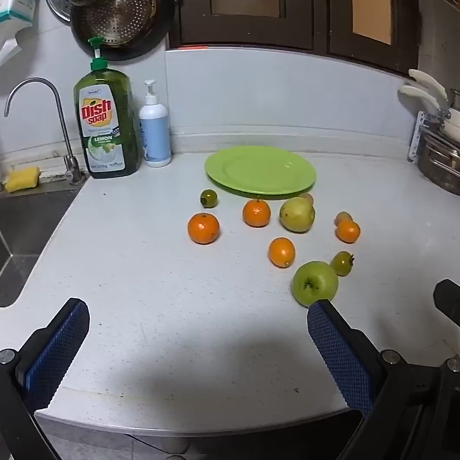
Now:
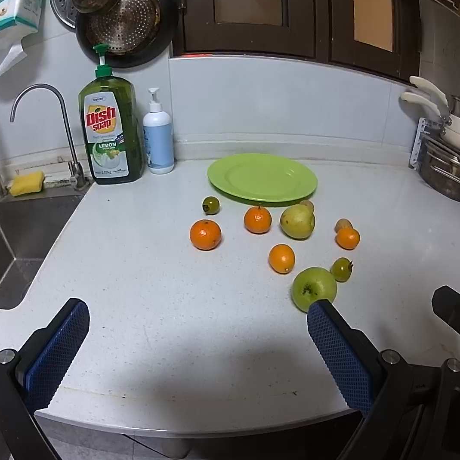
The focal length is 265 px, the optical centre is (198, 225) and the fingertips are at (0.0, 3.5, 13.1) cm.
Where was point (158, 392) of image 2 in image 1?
[156, 391]
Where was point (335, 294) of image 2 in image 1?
[336, 288]
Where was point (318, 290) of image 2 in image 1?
[319, 284]
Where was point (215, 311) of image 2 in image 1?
[214, 306]
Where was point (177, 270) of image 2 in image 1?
[174, 264]
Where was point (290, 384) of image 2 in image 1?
[291, 381]
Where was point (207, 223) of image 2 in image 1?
[205, 216]
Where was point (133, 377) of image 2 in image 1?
[130, 375]
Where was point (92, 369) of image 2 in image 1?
[89, 368]
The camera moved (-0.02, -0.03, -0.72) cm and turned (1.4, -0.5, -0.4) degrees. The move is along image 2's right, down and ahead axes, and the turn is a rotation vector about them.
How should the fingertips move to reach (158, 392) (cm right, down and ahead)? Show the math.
In image 1: (156, 391)
Lens distortion: too large to triangulate
Depth ≈ 20.2 cm
Right of the camera ≈ -3.5 cm
Down from the camera ≈ 15.0 cm
Offset = (right, down, depth) − fingertips = (-3.5, 15.0, 20.2) − (0.0, 3.5, 13.1) = (-3.5, 11.5, 7.1) cm
Would the fingertips close on that exact spot? no
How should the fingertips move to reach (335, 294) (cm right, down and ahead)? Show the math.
In image 1: (336, 288)
Lens distortion: too large to triangulate
Depth ≈ 24.6 cm
Right of the camera ≈ 14.5 cm
Down from the camera ≈ 7.2 cm
Offset = (right, down, depth) − fingertips = (14.5, 7.2, 24.6) − (0.0, 3.5, 13.1) = (14.5, 3.7, 11.5) cm
Would the fingertips close on that exact spot? no
